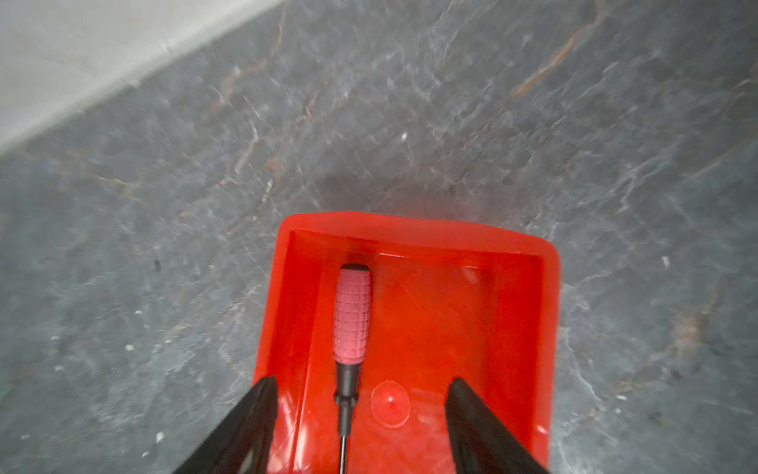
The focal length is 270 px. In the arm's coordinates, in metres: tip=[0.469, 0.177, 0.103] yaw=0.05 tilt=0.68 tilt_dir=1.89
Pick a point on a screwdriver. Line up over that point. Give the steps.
Screwdriver: at (352, 316)
Going straight down, the gripper lands at: (390, 341)
Gap right in the image ~ -0.020 m
Gap up in the image ~ 0.016 m
Image right, in the arm's axes = (cos(yaw), sin(yaw)) = (cos(0.05), sin(0.05)) = (0.999, 0.050)
Image up, in the arm's axes = (-sin(yaw), cos(yaw)) = (-0.050, 0.999)
Move = gap right * image right + gap up * image up = -0.020 * (0.999, 0.050) + 0.016 * (-0.050, 0.999) = (-0.021, 0.015) m
New position = tip + move = (0.469, 0.177) + (-0.021, 0.015) = (0.448, 0.192) m
Length of the move = sqrt((-0.021)**2 + 0.015**2) = 0.026 m
Lined up before the move (within 0.02 m)? 0.026 >= 0.02, so no
